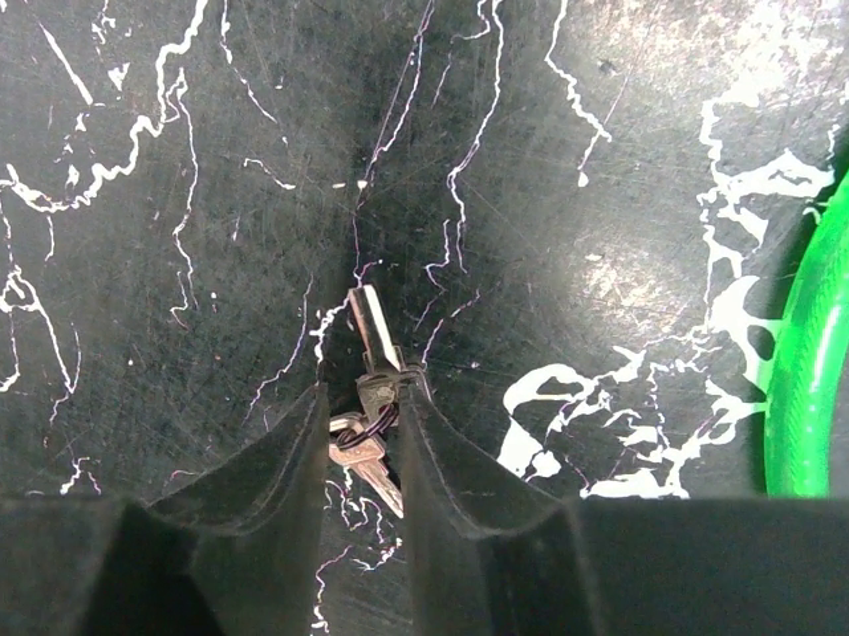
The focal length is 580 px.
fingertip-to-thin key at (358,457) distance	23 mm
